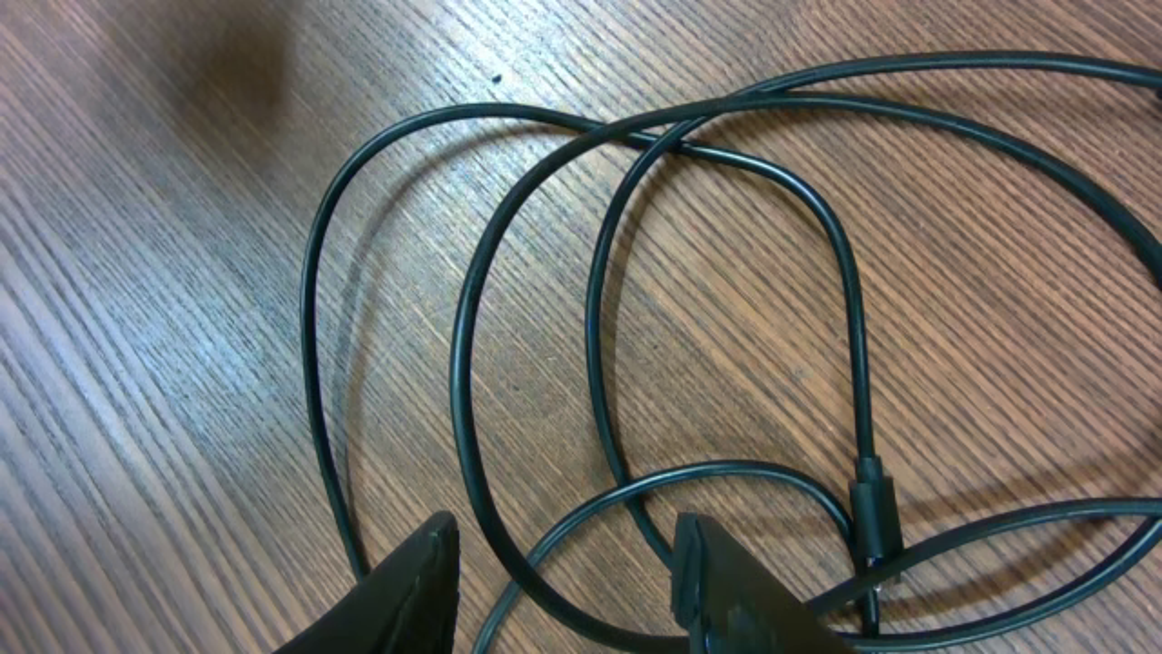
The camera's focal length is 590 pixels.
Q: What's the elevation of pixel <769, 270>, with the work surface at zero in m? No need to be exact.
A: Its height is 0.00 m.
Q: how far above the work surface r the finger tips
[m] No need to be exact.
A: I'd estimate 0.05 m.
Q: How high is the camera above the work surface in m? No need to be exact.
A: It's 0.14 m up.
